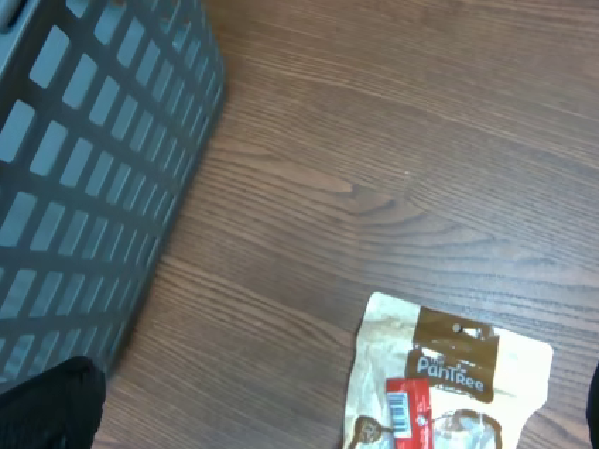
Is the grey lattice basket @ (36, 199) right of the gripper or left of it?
Left

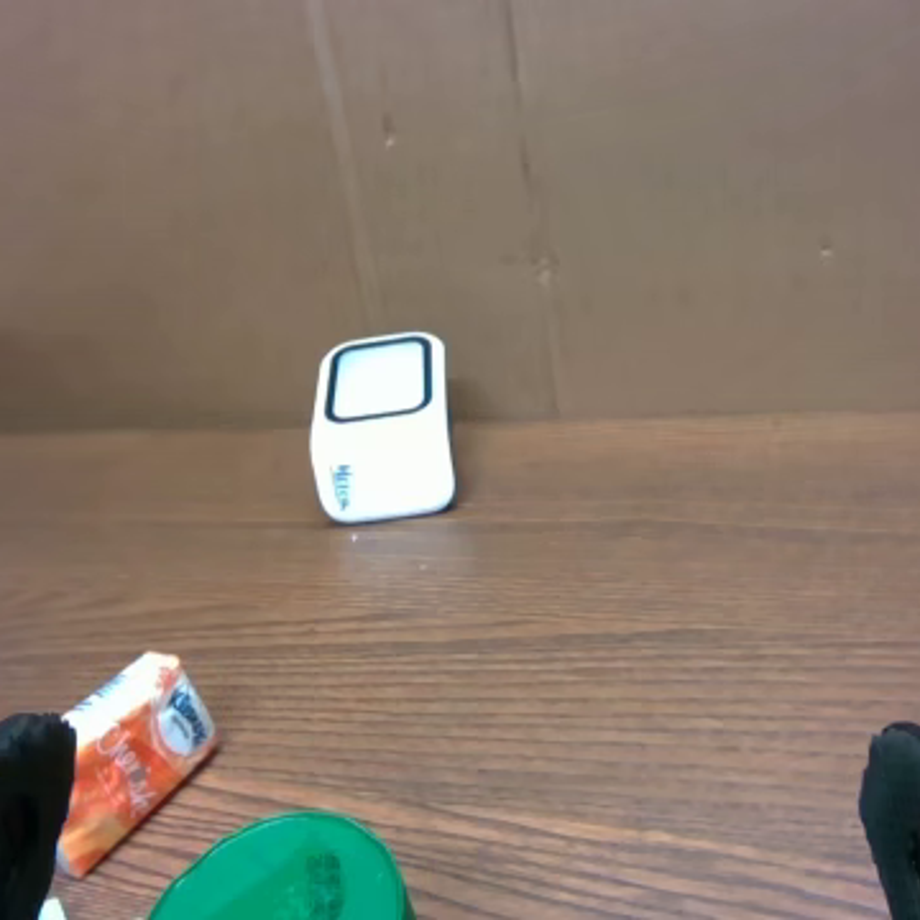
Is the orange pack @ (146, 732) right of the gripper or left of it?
Left

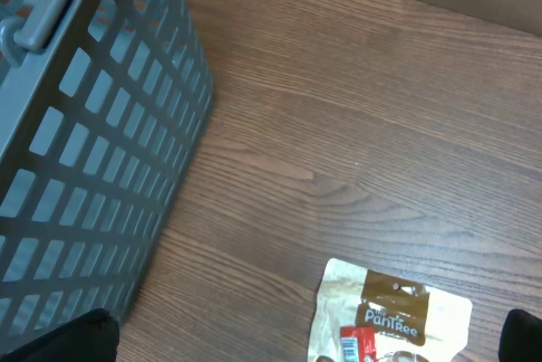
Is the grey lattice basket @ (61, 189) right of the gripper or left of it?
Left

